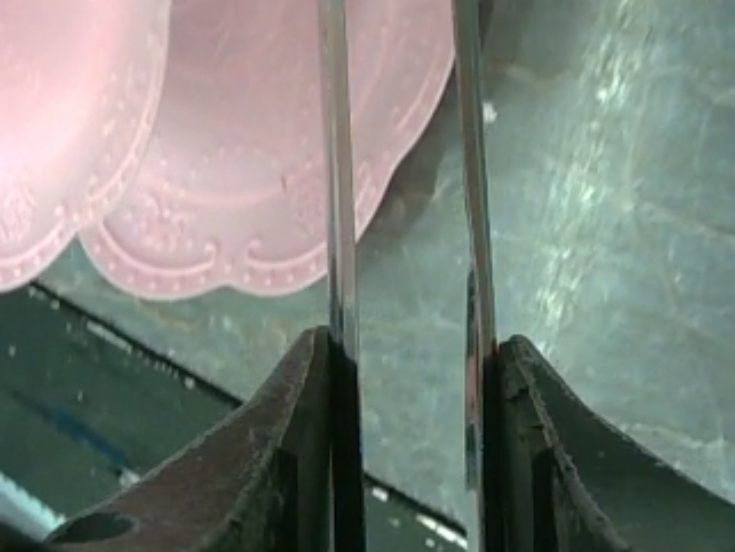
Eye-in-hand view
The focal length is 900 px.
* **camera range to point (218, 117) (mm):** 364
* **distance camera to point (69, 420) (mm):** 465
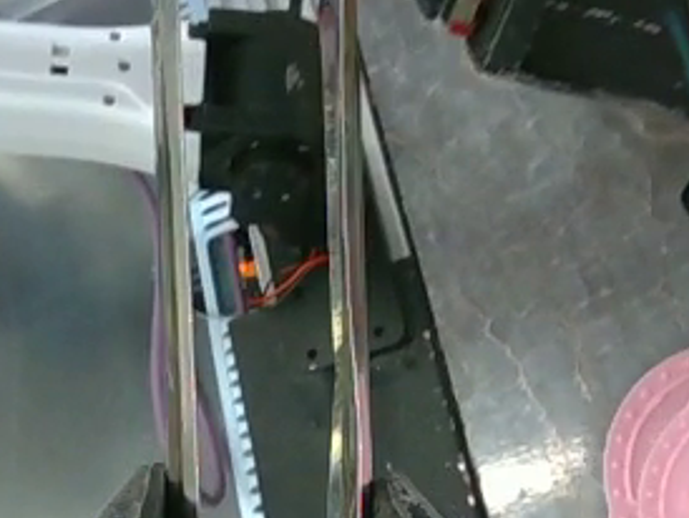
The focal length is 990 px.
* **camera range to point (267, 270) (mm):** 592
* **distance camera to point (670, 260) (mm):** 515
